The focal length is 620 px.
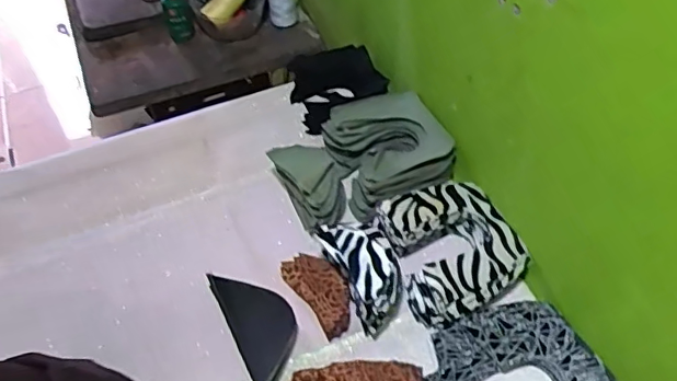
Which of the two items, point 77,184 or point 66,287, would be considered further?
point 77,184

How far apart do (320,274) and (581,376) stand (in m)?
0.298

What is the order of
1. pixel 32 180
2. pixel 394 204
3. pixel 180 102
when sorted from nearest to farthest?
pixel 394 204 < pixel 32 180 < pixel 180 102

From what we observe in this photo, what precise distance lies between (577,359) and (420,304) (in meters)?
0.171

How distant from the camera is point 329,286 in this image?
0.714 metres

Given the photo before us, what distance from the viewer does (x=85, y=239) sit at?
0.793 meters

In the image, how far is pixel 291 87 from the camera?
0.949m

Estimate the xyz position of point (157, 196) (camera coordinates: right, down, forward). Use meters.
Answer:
(-0.252, 0.008, 0.859)

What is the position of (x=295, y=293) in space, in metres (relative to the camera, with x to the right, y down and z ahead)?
(-0.050, 0.120, 0.716)

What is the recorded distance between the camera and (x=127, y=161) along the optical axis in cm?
87.4

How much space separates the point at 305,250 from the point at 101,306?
0.254 metres

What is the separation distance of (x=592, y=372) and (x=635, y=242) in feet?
0.477

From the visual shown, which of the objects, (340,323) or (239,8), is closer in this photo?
(340,323)

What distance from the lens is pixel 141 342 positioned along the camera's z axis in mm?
720

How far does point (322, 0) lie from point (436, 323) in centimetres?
67.8

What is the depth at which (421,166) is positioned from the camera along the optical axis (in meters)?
0.765

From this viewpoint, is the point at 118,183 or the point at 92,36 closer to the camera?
the point at 118,183

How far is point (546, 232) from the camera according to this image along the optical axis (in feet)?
2.246

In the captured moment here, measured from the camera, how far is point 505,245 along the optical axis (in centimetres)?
70.3

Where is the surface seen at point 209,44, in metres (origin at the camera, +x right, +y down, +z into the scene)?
(-0.220, -0.250, 1.054)

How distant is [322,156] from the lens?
0.761 meters

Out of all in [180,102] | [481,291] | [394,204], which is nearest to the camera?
[481,291]

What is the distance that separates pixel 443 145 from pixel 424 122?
0.219ft
